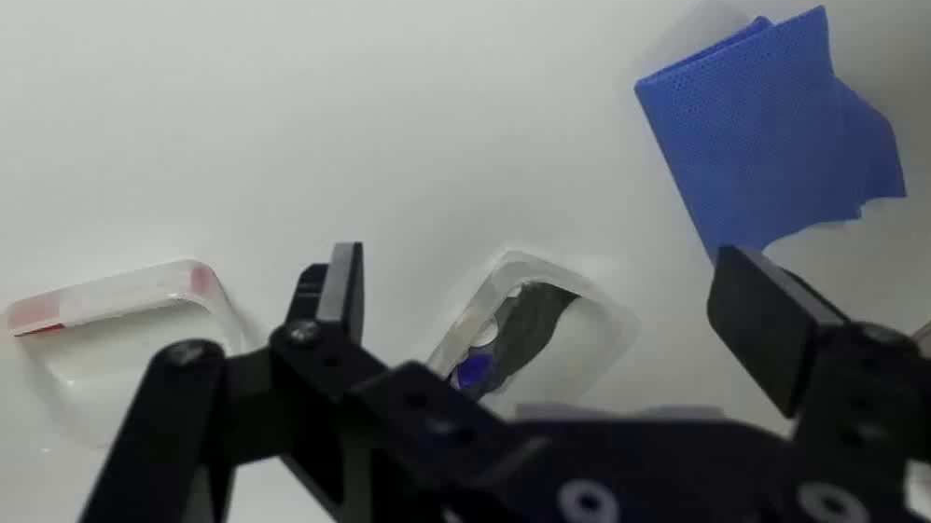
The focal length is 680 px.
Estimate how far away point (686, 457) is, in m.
0.08
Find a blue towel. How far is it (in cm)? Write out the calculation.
Location: (776, 144)
Endpoints: (673, 177), (857, 95)
Size in pixels = sqrt((857 - 673)**2 + (177 - 95)**2) = 201 px
Actual size ~ 12.6 cm
Distance from the camera = focal length * actual size / size in pixels = 680 * 12.6 / 201 = 42.6 cm
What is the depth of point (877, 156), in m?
0.47
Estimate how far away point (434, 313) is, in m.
0.51
